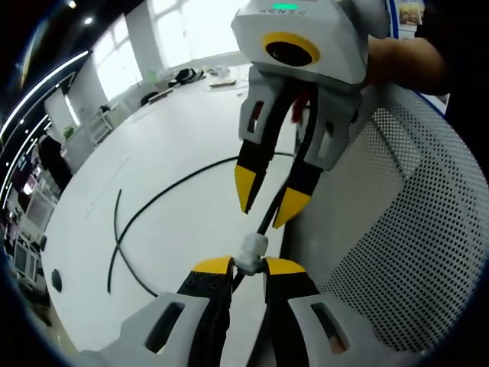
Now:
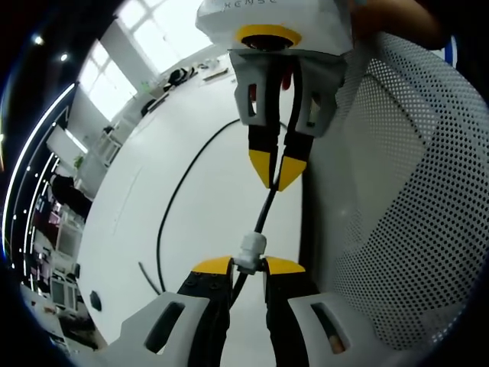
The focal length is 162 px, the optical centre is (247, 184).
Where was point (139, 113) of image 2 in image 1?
[139, 101]
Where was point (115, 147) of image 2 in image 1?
[107, 128]
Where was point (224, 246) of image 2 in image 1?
[198, 255]
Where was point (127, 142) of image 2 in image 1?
[120, 127]
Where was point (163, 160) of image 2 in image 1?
[152, 155]
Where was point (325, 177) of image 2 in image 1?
[309, 206]
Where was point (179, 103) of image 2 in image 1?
[181, 102]
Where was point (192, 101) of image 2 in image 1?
[193, 104]
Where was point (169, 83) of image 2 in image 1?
[175, 80]
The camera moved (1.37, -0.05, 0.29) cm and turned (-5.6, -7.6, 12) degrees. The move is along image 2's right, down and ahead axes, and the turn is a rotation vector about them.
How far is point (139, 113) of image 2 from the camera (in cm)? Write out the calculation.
Same point in image 1: (139, 101)
Lens distortion: too large to triangulate
Depth by eye ≈ 118.5 cm
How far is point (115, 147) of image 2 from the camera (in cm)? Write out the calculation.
Same point in image 1: (107, 128)
Lens distortion: too large to triangulate
Depth by eye ≈ 223.6 cm
